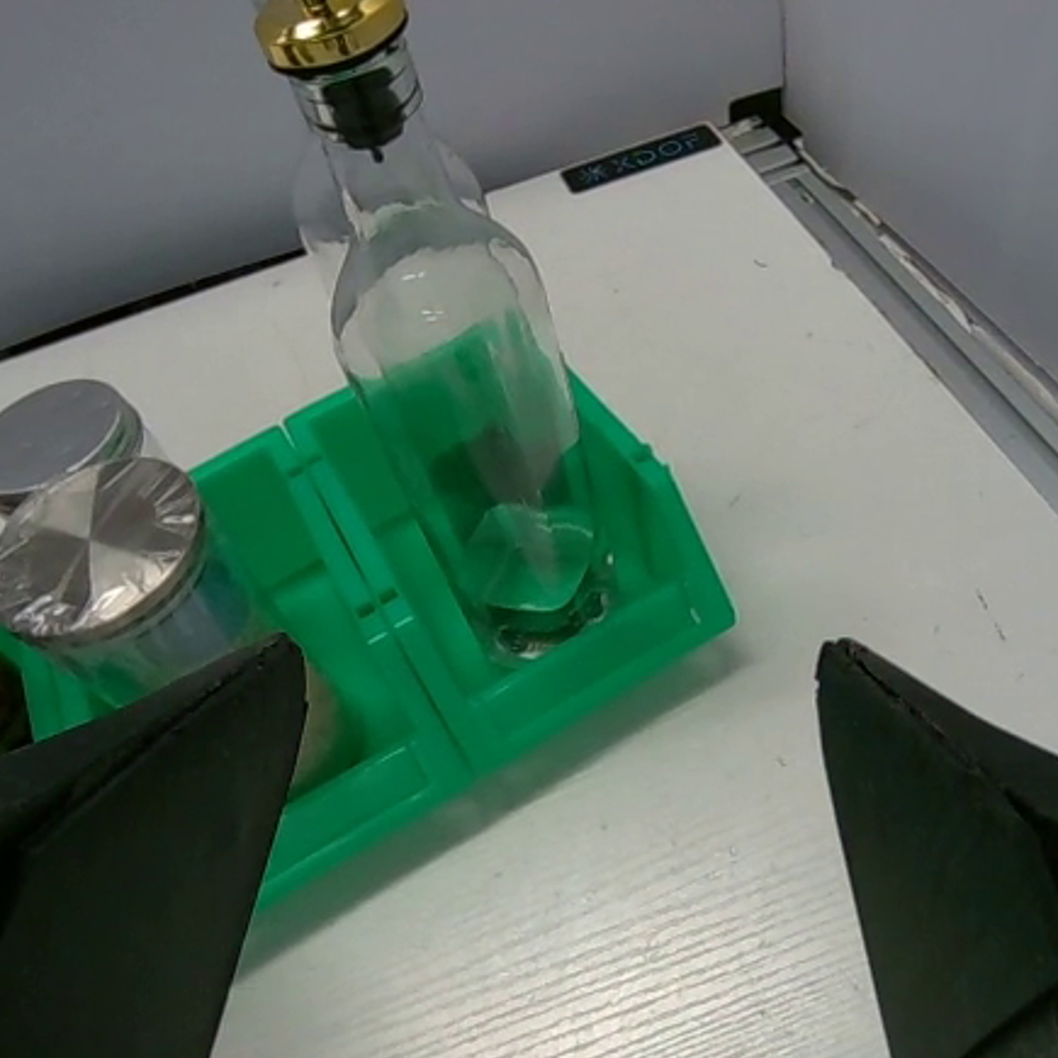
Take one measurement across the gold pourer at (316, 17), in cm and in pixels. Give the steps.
Physical span ≈ 3.4 cm
Endpoints: (259, 17), (407, 17)
Span in pixels = 407 - 259 = 148 px
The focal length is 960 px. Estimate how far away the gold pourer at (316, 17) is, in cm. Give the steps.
Depth = focal length · physical span / span in pixels = 960 · 3.4 / 148 = 22.1 cm
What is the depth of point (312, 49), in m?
0.210
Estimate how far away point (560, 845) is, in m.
0.368
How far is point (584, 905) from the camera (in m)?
0.352
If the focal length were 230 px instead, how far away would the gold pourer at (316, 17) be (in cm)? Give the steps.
Depth = focal length · physical span / span in pixels = 230 · 3.4 / 148 = 5.3 cm
